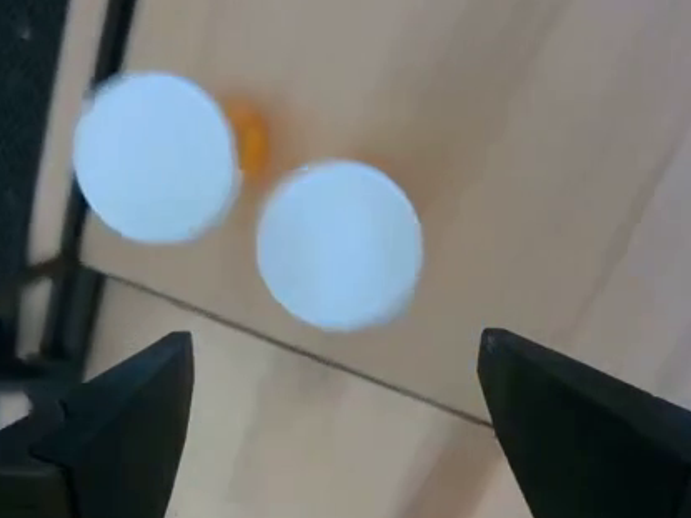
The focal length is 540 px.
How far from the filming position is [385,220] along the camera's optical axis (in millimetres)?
142

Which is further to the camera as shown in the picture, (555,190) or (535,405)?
(555,190)

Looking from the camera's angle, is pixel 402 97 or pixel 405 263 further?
pixel 402 97

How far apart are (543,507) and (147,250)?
0.177 metres

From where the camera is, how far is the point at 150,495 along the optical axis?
0.260 ft

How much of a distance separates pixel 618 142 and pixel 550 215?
33 mm

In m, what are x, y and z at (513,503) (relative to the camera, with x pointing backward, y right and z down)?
(-0.293, 0.088, 0.129)

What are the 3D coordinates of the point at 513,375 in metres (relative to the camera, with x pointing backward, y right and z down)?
(-0.096, 0.029, 0.020)

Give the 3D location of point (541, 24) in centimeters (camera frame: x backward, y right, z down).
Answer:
(-19.0, 6.6, -7.9)

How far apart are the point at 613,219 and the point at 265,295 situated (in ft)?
0.440

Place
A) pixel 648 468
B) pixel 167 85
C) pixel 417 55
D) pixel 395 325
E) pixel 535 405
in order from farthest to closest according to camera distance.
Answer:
1. pixel 395 325
2. pixel 417 55
3. pixel 167 85
4. pixel 535 405
5. pixel 648 468

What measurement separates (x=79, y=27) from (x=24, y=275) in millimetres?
125

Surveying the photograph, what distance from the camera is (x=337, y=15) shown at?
0.191 m

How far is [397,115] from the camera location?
0.655 ft

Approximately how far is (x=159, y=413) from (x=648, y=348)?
0.252 meters

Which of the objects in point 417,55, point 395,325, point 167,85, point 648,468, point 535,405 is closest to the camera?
point 648,468

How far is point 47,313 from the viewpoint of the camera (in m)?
0.260

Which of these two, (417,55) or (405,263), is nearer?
(405,263)

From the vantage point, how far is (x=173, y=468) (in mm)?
90

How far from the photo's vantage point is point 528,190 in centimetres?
20.6

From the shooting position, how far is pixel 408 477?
293mm

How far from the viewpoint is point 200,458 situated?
297mm

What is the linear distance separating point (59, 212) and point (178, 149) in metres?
0.143
